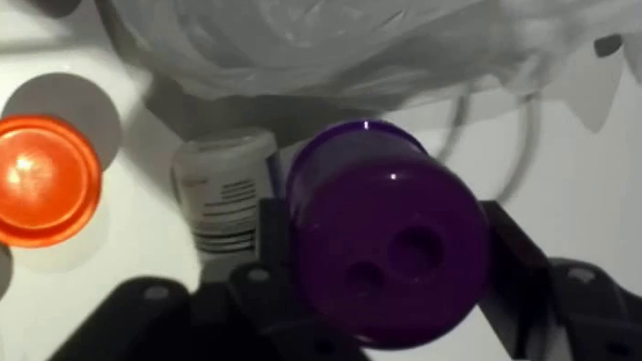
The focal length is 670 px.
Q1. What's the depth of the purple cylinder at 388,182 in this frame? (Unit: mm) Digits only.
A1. 146

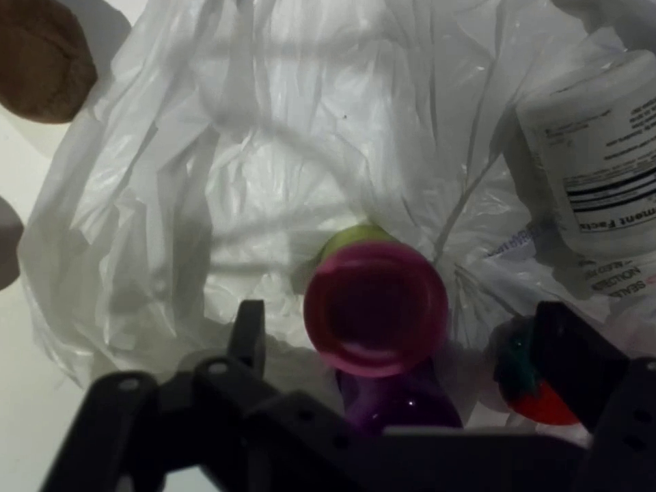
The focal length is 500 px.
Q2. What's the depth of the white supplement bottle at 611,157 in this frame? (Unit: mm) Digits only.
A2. 173

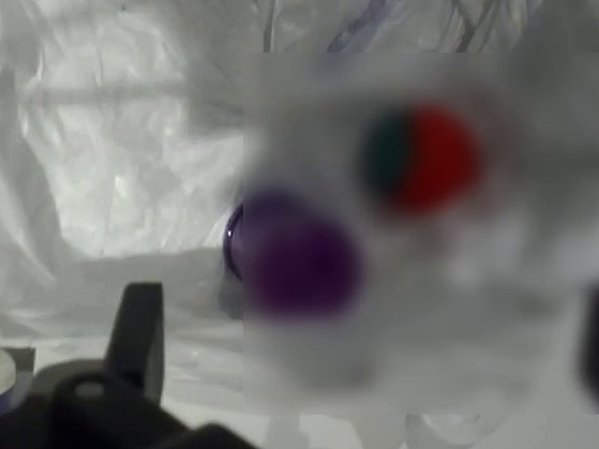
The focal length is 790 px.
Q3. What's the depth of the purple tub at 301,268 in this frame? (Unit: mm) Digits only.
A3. 302

